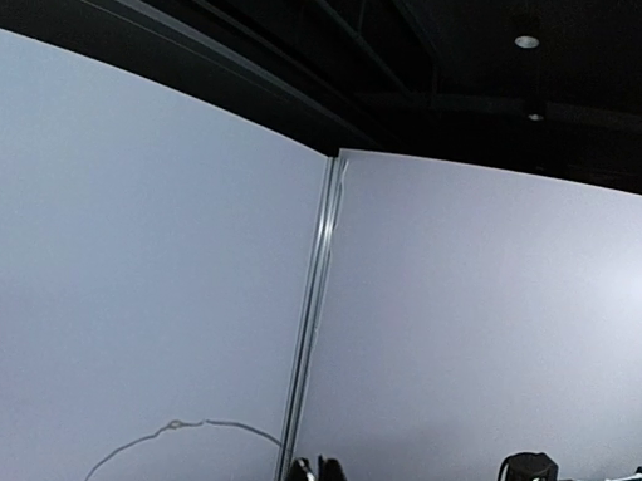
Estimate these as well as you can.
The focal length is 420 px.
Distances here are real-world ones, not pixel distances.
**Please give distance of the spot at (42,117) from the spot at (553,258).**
90.9cm

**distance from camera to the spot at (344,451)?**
97.6cm

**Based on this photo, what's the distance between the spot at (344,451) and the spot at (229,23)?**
219.2cm

